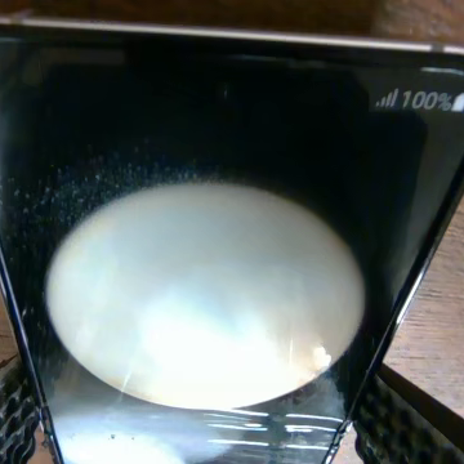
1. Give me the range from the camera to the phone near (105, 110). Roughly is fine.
54 mm
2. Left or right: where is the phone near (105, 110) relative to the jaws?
left
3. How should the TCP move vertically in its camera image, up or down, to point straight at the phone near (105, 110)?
up
